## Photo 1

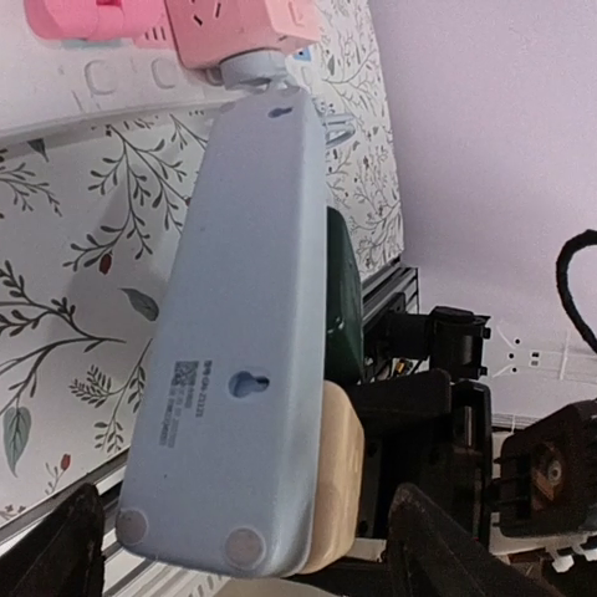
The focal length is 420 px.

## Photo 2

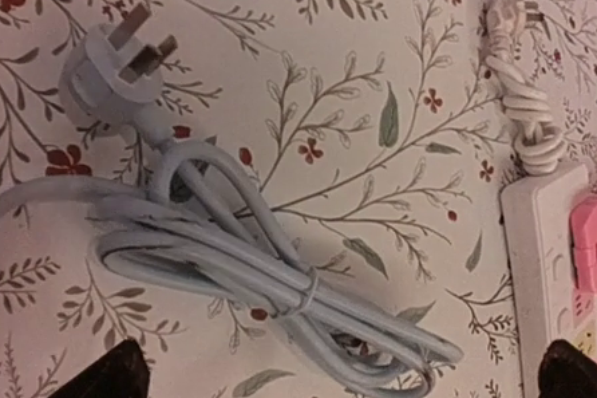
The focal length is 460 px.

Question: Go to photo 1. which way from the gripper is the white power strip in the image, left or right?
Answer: Left.

